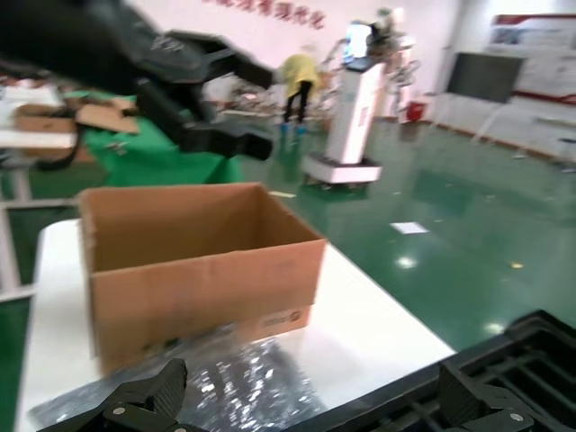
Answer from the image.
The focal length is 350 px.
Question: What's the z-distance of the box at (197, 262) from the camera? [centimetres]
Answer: 42.7 cm

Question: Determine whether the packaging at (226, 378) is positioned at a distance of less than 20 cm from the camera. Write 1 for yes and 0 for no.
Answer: 0

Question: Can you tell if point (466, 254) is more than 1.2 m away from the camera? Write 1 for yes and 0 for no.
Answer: 1

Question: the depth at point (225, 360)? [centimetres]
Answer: 48.6 cm

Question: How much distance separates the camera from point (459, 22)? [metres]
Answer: 7.761 m

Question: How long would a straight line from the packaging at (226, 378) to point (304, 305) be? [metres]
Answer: 0.167 m

